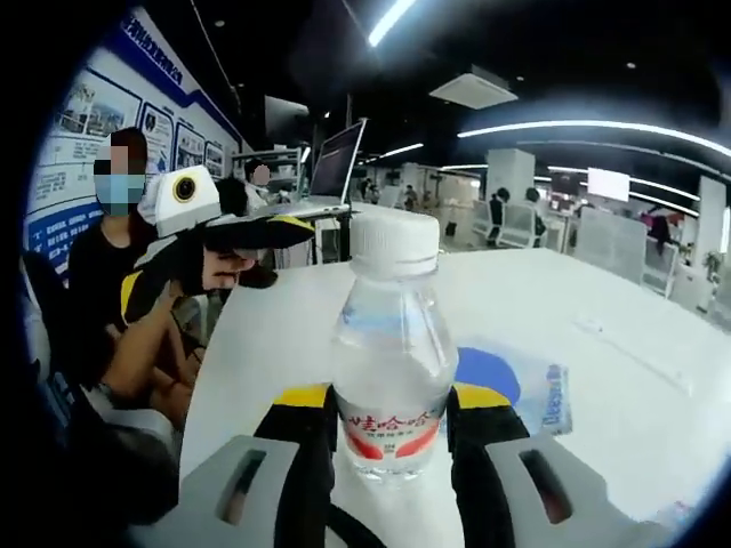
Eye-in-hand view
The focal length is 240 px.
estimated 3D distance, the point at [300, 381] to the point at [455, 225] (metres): 4.54
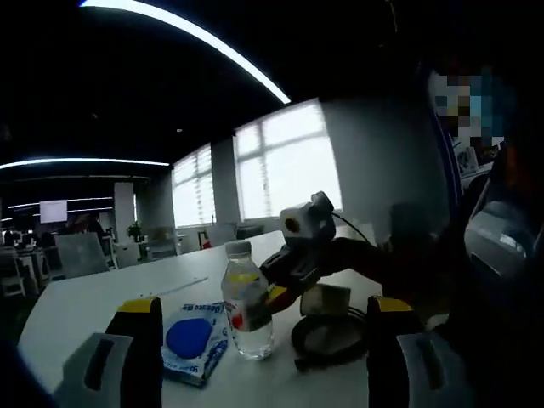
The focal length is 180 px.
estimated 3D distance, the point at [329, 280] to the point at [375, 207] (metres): 1.97
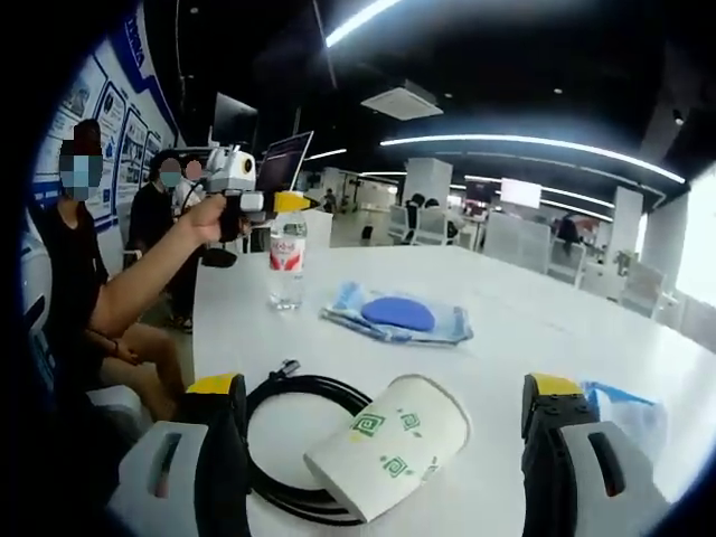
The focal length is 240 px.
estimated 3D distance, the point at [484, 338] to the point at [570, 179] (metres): 5.12
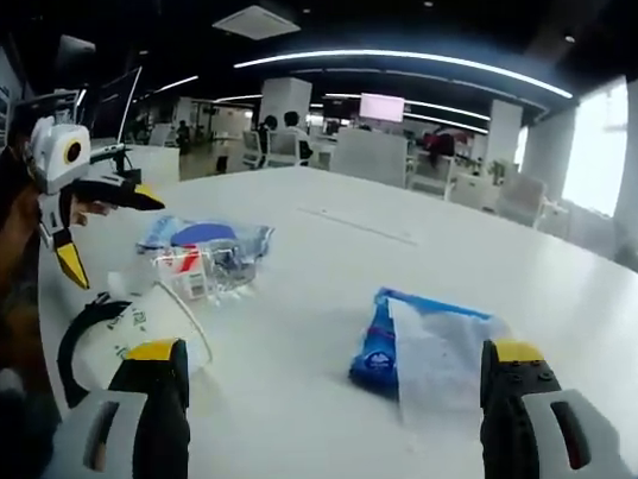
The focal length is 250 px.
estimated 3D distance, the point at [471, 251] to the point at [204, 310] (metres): 0.51
